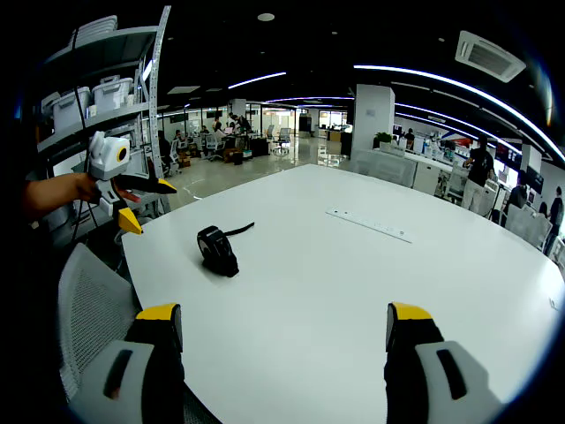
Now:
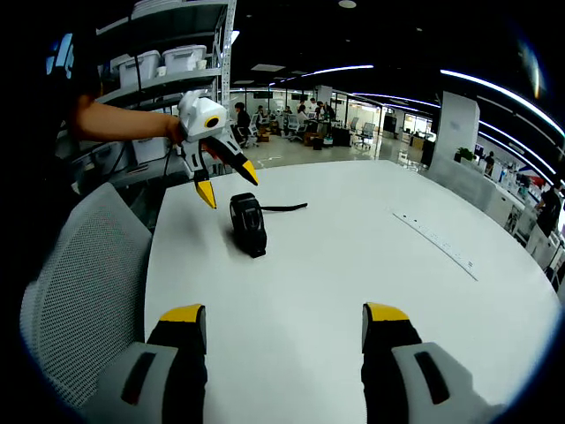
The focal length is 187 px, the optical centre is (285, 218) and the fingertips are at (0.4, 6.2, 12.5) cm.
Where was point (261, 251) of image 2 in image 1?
[236, 270]
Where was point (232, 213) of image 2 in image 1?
[202, 245]
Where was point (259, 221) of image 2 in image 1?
[227, 247]
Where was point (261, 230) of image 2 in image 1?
[231, 254]
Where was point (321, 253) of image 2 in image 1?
[281, 259]
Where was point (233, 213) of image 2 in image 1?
[204, 245]
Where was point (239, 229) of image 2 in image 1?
[211, 257]
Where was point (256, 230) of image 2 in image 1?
[228, 255]
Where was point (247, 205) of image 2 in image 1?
[216, 236]
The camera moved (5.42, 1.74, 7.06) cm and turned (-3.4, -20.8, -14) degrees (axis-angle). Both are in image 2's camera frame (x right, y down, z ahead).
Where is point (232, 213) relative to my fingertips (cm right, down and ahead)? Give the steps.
In image 1: (202, 245)
Lens distortion: too large to triangulate
Depth ≈ 32.4 cm
Right of the camera ≈ -9.5 cm
Down from the camera ≈ -0.9 cm
Offset = (right, down, depth) − fingertips = (-9.5, -0.9, 32.4) − (0.4, 6.2, 12.5) = (-9.9, -7.1, 19.9) cm
Is that point where the fingertips would close? no
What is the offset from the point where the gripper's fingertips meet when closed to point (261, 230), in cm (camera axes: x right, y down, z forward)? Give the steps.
In image 1: (231, 254)
Lens distortion: too large to triangulate
Depth ≈ 30.2 cm
Right of the camera = (x − centre x) × depth ÷ focal length = (261 − 285) × 30.2 ÷ 187 = -3.9 cm
Down from the camera = (y − centre y) × depth ÷ focal length = (230 − 218) × 30.2 ÷ 187 = 1.9 cm
Offset = (right, down, depth) − fingertips = (-3.9, 1.9, 30.2) − (0.4, 6.2, 12.5) = (-4.3, -4.3, 17.7) cm
Is that point where the fingertips would close? no
